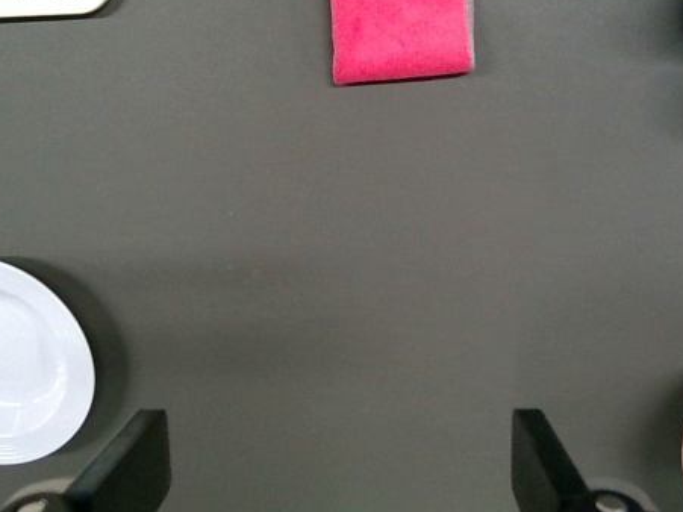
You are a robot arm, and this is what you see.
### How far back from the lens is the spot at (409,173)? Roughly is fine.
53 centimeters

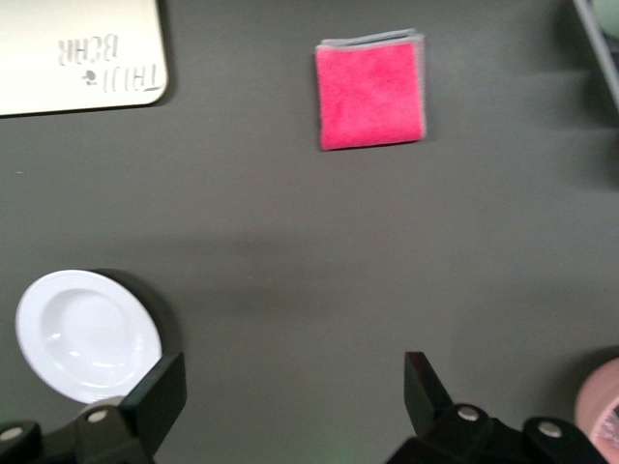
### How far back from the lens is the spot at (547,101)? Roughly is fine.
42 centimeters

